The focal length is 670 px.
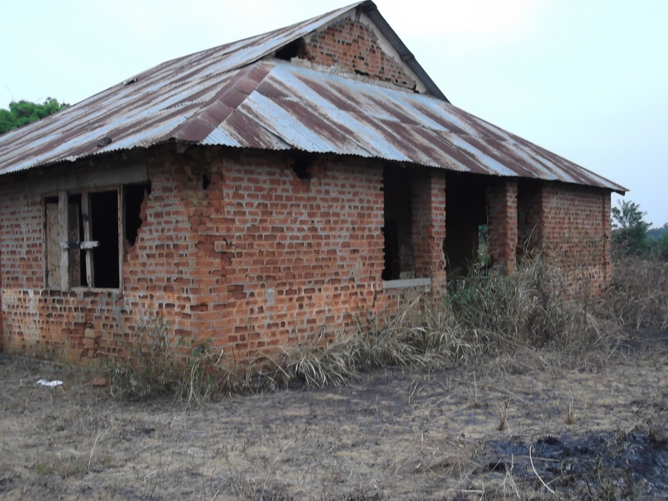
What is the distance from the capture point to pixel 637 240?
21250 mm

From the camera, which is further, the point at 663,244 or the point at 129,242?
the point at 663,244

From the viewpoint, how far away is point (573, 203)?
38.4 feet

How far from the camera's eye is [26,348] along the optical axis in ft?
28.7

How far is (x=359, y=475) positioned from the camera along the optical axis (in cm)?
411

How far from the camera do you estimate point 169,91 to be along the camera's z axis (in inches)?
372

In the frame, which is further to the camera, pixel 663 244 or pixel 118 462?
pixel 663 244

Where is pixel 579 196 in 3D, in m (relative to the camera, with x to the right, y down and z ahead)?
(4.36, -0.97, 11.95)

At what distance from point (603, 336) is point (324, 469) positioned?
18.7 feet

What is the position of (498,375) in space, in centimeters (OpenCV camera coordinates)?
(169, 128, 689)

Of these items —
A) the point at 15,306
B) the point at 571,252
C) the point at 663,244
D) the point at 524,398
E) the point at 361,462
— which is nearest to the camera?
the point at 361,462

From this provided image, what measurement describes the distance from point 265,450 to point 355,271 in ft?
11.5

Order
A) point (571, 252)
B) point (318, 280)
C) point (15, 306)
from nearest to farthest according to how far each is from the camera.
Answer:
point (318, 280), point (15, 306), point (571, 252)

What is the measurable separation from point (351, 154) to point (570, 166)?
255 inches

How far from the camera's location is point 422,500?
367 cm

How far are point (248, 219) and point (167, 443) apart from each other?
2.61 meters

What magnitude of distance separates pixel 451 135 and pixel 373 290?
129 inches

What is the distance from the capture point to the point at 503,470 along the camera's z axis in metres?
4.06

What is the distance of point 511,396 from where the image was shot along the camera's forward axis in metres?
6.05

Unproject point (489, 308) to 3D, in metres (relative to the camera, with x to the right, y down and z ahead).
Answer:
(1.93, 0.72, 8.35)

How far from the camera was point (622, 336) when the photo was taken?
910 cm

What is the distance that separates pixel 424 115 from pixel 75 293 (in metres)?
5.89

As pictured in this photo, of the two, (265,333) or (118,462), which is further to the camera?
(265,333)
